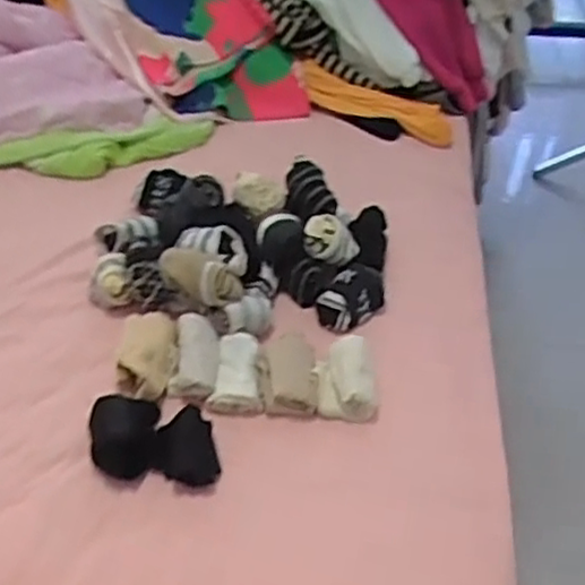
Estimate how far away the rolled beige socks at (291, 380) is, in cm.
91.1
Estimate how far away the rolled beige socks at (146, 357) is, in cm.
94.8
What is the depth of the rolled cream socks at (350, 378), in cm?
91.4
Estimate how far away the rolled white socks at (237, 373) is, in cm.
93.5
